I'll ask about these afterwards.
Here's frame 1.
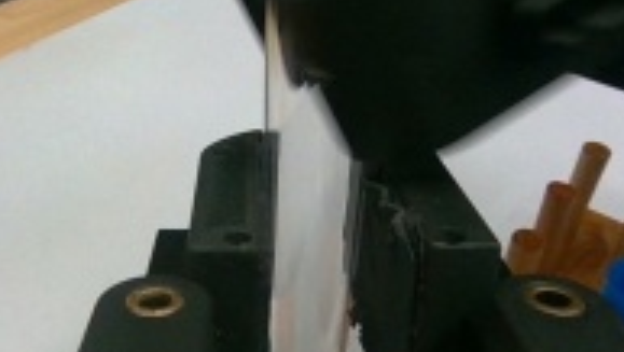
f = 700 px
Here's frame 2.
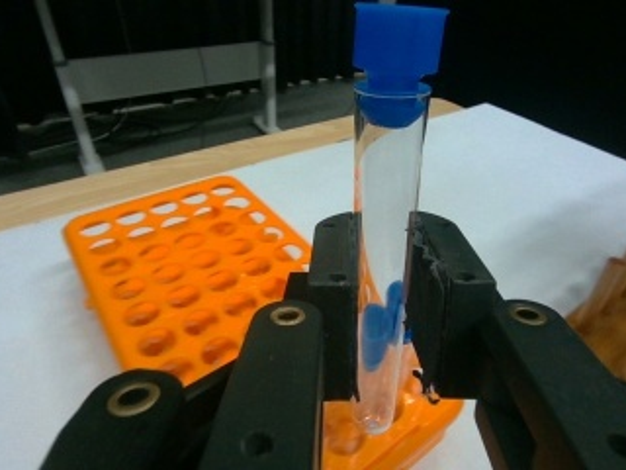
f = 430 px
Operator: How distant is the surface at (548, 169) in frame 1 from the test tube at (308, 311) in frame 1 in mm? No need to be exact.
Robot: 311 millimetres.
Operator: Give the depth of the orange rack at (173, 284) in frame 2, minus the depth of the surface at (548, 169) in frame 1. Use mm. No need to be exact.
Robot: -131 millimetres.
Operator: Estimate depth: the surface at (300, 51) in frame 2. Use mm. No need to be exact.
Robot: 2386 millimetres.
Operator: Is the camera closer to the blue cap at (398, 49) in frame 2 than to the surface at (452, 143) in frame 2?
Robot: Yes.
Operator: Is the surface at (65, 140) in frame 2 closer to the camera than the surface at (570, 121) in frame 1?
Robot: No.
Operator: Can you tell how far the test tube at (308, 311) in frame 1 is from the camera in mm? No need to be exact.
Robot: 89 millimetres.
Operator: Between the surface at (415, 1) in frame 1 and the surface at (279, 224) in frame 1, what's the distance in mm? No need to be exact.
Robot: 30 millimetres.
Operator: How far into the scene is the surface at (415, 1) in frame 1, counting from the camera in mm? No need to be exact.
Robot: 68 millimetres.
